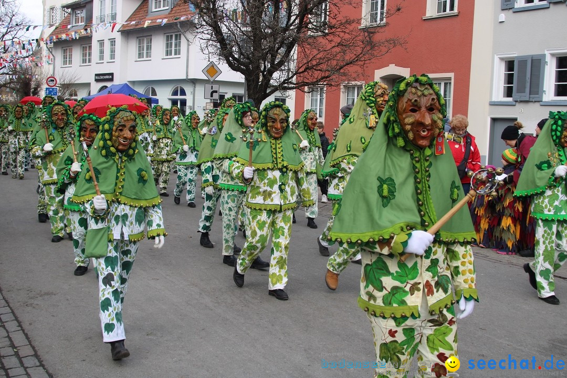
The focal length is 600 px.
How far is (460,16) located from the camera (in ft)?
58.9

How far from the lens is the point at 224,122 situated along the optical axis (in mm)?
9406

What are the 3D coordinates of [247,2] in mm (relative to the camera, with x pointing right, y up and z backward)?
(-880, 4552, -14633)

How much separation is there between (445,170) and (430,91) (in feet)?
1.57

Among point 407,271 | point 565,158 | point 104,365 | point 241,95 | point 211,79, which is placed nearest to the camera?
point 407,271

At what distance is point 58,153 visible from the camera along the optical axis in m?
9.49

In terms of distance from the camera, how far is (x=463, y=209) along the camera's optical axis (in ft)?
11.6

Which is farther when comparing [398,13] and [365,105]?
[398,13]

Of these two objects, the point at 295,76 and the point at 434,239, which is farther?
the point at 295,76

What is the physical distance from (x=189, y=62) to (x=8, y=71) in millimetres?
9407

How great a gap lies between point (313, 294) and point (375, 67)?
15.5 m

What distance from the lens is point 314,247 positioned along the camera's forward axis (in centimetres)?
942

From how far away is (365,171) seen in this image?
3426 millimetres

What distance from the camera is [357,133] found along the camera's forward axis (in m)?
7.28

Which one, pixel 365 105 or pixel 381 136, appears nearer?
pixel 381 136

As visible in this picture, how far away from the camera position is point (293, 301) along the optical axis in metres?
6.44

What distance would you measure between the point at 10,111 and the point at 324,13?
37.0ft

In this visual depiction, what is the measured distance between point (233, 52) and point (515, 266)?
9548 millimetres

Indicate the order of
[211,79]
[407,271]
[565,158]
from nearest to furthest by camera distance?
[407,271] < [565,158] < [211,79]

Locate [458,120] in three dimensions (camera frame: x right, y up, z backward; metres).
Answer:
(2.59, 1.01, -8.86)

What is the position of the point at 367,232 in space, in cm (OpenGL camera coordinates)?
(47, -24, -335)

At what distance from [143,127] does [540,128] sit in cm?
892

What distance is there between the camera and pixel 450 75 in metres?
18.4
